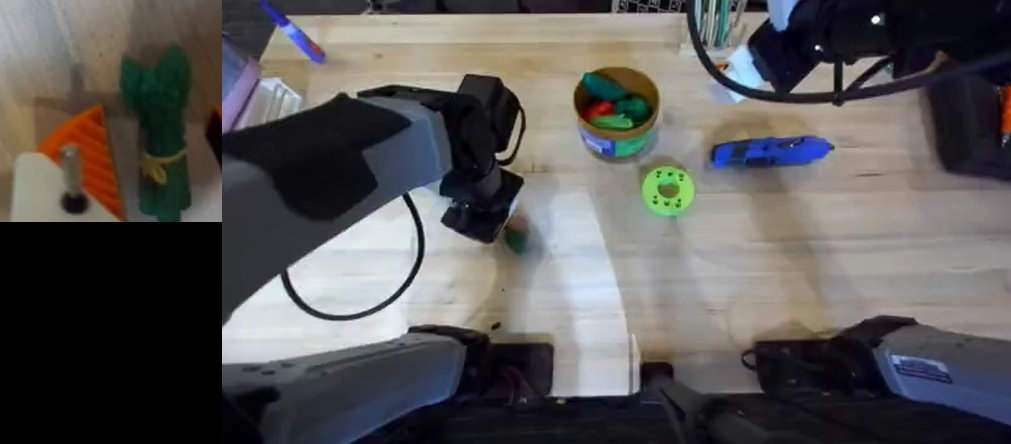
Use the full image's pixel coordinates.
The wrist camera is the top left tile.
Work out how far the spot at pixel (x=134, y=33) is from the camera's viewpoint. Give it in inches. approximately 7.5 inches
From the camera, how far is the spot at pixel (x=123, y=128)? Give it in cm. approximately 20.7 centimeters
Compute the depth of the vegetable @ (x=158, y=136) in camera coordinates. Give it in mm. approximately 190 millimeters
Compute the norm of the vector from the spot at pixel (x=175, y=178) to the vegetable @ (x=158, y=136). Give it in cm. approximately 2.6 centimeters
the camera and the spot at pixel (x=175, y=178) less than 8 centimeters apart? nope
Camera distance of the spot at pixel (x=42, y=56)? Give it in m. approximately 0.191 meters
